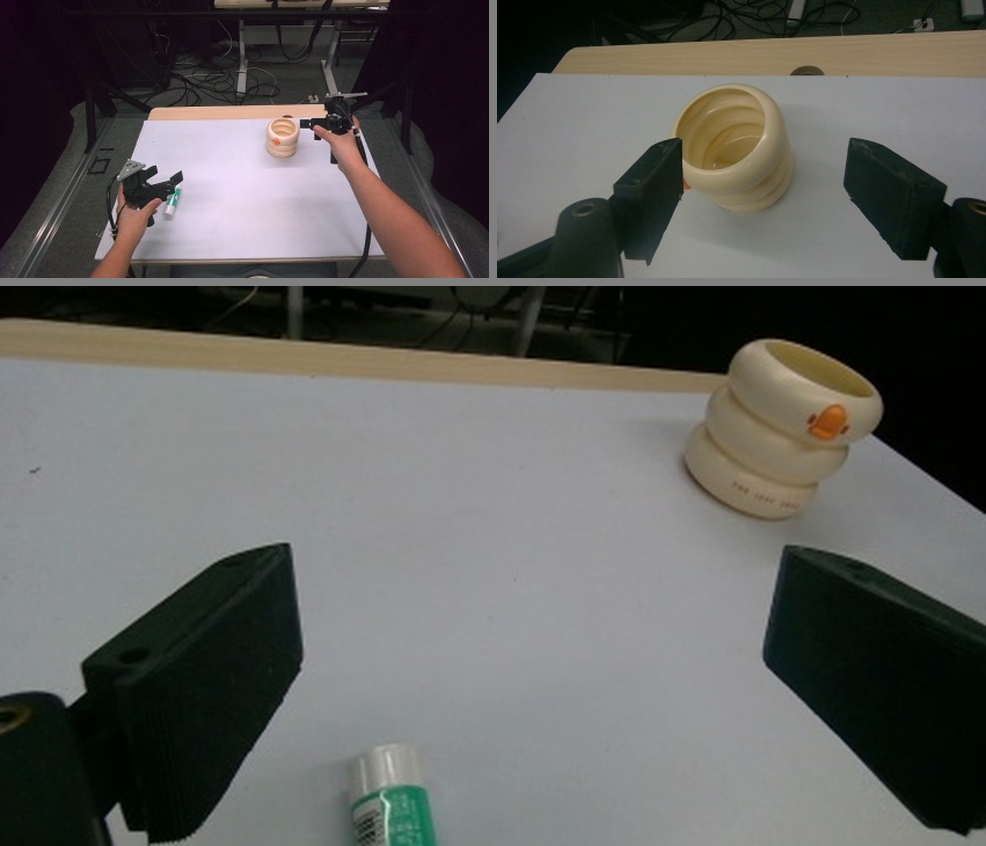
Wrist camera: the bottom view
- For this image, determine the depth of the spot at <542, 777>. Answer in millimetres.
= 204
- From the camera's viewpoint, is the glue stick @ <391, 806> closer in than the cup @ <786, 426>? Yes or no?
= yes
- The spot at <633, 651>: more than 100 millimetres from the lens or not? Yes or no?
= yes
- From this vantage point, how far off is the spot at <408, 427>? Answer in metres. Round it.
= 0.35
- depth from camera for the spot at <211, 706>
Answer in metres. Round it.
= 0.07
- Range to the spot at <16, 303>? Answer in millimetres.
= 1172
